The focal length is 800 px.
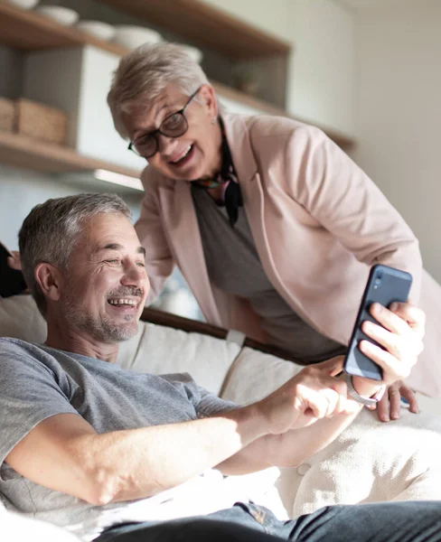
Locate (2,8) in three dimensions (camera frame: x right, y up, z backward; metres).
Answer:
(-0.85, 1.02, -3.10)

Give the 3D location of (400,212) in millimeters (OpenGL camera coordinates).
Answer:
(1045, 338, -4629)

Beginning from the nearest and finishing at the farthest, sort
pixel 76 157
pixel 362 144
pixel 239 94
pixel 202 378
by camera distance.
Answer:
pixel 202 378 < pixel 76 157 < pixel 239 94 < pixel 362 144

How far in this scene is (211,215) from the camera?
6.89 feet

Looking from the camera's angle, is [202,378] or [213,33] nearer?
[202,378]

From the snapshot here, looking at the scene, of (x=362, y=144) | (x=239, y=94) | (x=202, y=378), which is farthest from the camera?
(x=362, y=144)

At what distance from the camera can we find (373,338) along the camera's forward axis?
4.23ft

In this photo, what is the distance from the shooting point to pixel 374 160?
4793 mm

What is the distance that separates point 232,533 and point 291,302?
109 cm

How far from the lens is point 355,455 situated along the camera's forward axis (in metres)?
1.75

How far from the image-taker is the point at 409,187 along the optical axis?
4.60 m

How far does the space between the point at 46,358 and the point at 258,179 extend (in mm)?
779

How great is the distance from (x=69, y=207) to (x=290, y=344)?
89 centimetres

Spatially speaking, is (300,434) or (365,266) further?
(365,266)

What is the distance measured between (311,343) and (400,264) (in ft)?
1.54

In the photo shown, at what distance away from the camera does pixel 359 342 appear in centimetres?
129

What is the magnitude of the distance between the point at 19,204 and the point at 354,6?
2.52 m

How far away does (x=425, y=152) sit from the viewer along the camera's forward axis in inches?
180

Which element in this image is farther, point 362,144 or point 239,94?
point 362,144

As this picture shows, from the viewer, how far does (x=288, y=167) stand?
1.90m

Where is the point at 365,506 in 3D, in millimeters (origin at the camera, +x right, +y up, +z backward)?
(238, -386, -1310)

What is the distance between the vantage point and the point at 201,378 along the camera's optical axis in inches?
77.9

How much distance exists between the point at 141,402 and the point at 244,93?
308 centimetres
